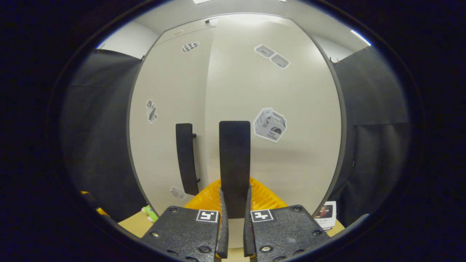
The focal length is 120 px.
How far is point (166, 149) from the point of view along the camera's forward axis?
8.44 inches

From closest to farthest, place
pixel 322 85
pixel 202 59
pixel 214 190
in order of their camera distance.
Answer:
pixel 214 190, pixel 322 85, pixel 202 59

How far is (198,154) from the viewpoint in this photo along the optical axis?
20.7 centimetres

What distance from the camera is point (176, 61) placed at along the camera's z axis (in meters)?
0.202

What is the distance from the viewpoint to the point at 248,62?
142 mm

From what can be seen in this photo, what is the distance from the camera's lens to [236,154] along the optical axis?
10.9 cm

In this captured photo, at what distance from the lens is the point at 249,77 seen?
144mm

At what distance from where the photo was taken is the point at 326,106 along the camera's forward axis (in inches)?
5.38

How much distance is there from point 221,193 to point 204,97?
6.90 inches

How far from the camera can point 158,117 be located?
21.2 cm

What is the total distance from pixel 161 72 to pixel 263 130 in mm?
277

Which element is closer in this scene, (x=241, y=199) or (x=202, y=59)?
(x=241, y=199)

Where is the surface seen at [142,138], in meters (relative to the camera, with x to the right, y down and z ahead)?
(-0.225, 0.015, 0.222)

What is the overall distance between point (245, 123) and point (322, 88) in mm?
152

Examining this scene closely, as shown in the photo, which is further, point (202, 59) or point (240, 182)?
point (202, 59)

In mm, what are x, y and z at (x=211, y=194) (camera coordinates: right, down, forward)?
(-21, 66, 95)

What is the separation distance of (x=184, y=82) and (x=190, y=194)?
24.6cm
